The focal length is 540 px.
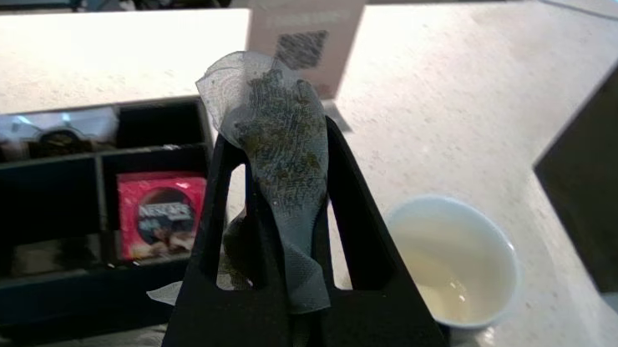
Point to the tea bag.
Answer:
(281,168)

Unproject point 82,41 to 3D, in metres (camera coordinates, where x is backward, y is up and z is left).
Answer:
(-0.545, 0.140, 0.239)

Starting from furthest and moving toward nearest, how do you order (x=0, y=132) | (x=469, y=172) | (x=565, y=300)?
(x=469, y=172)
(x=565, y=300)
(x=0, y=132)

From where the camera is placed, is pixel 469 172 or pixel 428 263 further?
pixel 469 172

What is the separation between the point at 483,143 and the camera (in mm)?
557

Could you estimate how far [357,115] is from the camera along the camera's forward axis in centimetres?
55.2

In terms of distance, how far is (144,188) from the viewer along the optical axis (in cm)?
39.4

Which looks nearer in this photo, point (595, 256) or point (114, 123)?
point (114, 123)

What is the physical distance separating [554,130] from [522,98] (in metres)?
0.047

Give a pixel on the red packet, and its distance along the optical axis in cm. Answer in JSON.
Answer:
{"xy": [160, 214], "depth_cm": 39.3}

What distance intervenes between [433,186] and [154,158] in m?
0.258

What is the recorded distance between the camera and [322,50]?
1.602ft

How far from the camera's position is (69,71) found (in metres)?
0.519

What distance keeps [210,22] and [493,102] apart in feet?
1.029

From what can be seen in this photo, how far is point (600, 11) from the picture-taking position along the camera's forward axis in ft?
2.421

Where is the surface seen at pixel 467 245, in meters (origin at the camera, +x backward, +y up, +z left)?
(-0.385, -0.048, -0.103)

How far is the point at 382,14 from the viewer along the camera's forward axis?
25.72 inches

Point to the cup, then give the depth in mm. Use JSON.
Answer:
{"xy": [453, 259], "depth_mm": 383}

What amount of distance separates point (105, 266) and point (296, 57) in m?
0.248

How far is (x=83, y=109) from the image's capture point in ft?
1.222
